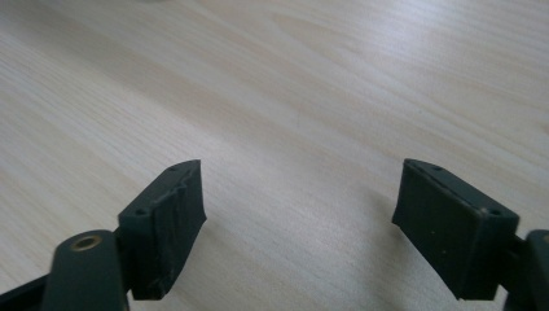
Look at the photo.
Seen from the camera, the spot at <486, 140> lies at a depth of 12.4 centimetres.
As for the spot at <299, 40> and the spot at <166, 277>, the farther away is the spot at <299, 40>.
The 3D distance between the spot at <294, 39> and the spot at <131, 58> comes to 8.9 centimetres.
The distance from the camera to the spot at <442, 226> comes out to 7.2 centimetres.
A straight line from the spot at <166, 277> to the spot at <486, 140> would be 13.8 centimetres long.
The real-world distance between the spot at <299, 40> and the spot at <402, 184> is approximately 10.1 centimetres.
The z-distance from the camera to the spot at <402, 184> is 8.8 centimetres.
